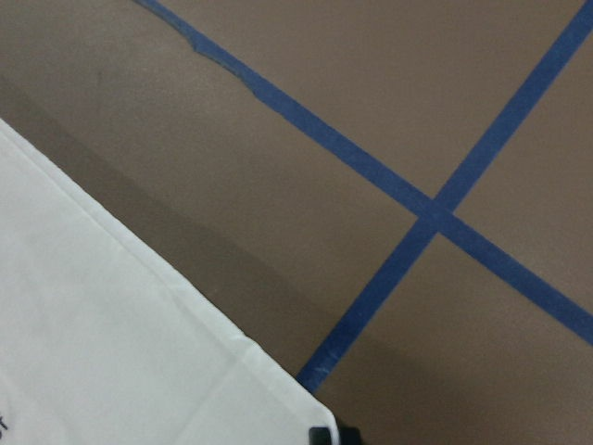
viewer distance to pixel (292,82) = 20.6 centimetres
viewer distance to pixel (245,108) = 20.7 centimetres
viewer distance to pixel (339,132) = 19.9 centimetres
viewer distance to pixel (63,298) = 18.9 centimetres
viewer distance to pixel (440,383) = 17.6 centimetres
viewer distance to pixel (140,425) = 17.4 centimetres
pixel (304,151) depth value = 20.0 centimetres
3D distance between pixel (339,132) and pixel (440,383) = 11.7 centimetres
